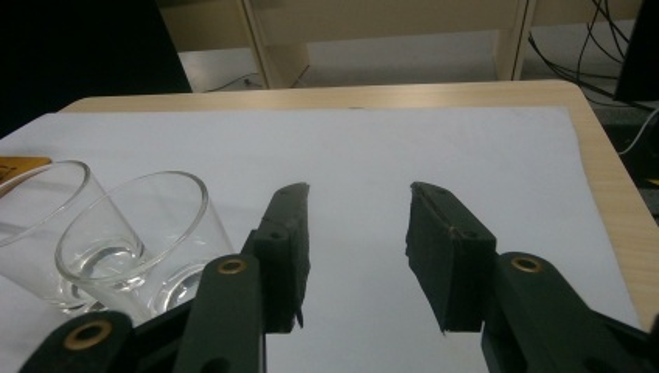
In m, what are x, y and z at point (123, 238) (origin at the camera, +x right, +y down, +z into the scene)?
(-0.121, 0.030, 0.198)

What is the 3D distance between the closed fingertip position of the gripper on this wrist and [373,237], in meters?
0.133

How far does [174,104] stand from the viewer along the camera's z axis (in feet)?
1.735

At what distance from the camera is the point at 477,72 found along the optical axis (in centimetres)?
184.3

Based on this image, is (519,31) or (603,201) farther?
(519,31)

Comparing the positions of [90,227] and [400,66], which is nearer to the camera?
[90,227]

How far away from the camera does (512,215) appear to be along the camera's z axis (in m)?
0.235

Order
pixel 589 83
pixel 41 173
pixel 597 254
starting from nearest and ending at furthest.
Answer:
1. pixel 597 254
2. pixel 41 173
3. pixel 589 83

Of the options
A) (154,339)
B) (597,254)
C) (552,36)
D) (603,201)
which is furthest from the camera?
(552,36)

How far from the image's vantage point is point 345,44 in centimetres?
248.2

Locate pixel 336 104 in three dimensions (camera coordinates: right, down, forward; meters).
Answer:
(0.009, -0.107, 0.440)

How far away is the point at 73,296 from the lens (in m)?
0.212

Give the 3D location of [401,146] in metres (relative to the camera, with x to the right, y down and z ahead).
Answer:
(0.067, -0.038, 0.316)

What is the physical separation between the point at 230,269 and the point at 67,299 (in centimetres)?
21.0

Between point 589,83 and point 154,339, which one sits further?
point 589,83

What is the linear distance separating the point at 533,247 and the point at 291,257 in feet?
0.642

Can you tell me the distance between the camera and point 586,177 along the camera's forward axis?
0.250 meters

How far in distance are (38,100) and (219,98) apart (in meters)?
1.025

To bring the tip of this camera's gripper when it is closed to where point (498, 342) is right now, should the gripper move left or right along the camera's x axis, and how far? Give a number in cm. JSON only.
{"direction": "right", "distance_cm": 2.5}

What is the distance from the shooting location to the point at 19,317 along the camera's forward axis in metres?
0.239

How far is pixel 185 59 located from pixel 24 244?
3.026 metres

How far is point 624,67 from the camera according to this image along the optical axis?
1100 mm

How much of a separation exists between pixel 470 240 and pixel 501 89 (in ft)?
1.304

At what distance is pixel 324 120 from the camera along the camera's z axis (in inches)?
14.82

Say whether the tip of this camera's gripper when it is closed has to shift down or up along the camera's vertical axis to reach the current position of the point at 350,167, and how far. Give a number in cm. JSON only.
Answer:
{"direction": "up", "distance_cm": 2.5}

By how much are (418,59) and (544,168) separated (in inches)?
79.40

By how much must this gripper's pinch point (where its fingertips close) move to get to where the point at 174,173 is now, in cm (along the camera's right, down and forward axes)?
(-9.3, -1.4, 7.1)
